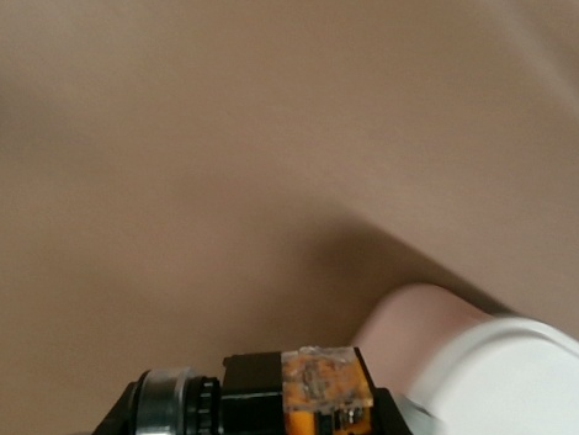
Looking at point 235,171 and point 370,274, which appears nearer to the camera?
point 235,171

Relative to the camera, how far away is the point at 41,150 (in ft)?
1.181

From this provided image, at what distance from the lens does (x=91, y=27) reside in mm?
348

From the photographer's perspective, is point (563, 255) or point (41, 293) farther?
point (563, 255)

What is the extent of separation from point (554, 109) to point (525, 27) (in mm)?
77

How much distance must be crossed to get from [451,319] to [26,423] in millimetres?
369

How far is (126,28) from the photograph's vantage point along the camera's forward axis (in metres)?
0.353

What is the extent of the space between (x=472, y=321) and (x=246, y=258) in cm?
18.6

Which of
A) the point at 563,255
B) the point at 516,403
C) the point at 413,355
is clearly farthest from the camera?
the point at 563,255

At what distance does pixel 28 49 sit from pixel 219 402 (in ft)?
1.054

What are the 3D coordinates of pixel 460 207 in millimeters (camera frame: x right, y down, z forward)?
(156, -9, 436)

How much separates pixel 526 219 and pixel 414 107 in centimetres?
15.8

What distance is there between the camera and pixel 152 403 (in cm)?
12.7

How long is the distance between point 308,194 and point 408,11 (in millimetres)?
166

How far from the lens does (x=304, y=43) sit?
378mm

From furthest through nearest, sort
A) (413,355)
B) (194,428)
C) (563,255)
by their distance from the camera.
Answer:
(563,255)
(413,355)
(194,428)

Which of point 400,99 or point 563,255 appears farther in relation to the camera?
point 563,255

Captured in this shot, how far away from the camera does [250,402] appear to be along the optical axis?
0.122 metres

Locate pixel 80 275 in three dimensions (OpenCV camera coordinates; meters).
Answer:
(-0.170, 0.047, 0.386)

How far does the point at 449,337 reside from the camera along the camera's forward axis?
31.6cm

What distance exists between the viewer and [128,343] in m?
0.407

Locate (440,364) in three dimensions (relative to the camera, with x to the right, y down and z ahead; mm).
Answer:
(95, 92, 295)

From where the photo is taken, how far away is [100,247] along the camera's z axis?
384mm
